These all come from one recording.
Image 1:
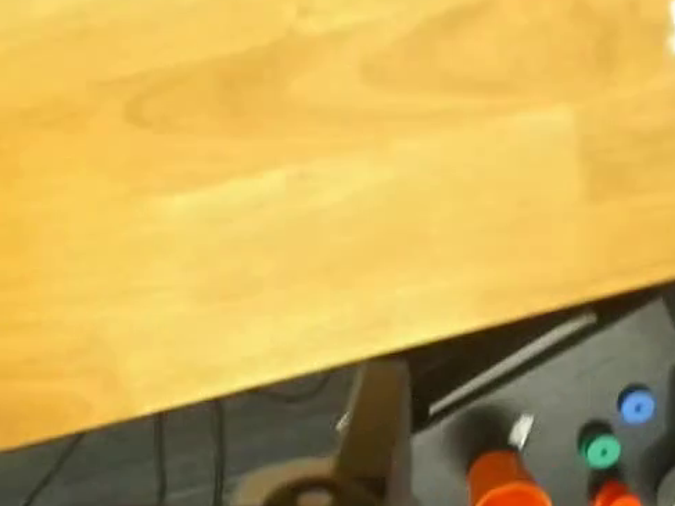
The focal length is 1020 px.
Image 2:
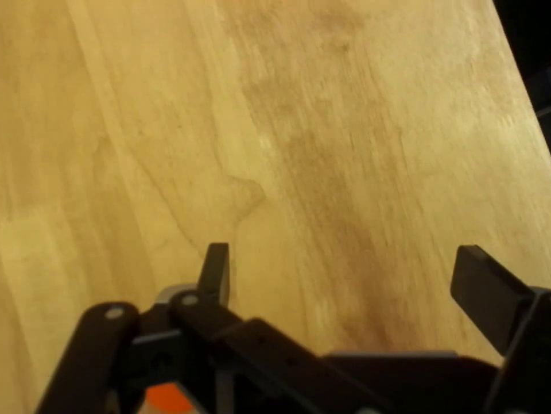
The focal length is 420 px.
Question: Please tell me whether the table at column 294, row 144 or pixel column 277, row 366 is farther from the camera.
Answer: table at column 294, row 144

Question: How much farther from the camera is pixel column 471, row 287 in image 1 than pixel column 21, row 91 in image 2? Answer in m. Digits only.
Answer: 0.461

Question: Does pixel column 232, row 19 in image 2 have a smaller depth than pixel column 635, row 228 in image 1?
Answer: Yes.

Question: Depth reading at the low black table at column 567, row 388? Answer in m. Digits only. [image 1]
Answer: 0.987

